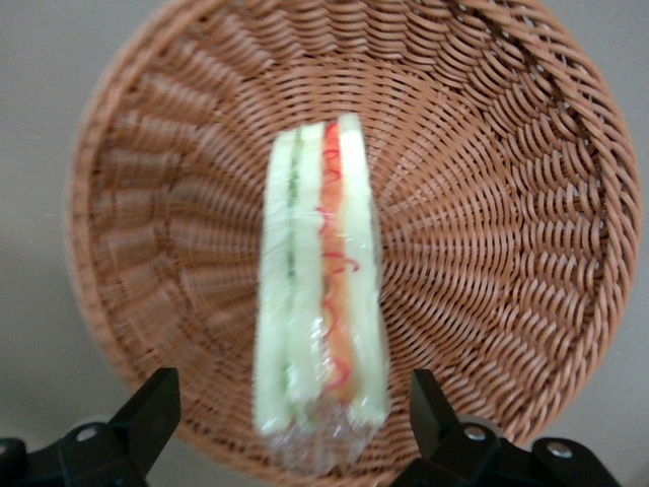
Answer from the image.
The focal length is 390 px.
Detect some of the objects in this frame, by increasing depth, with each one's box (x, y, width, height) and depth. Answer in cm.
- plastic-wrapped sandwich: [254, 115, 135, 360], 14.8 cm
- brown wicker basket: [69, 0, 571, 486], 22.7 cm

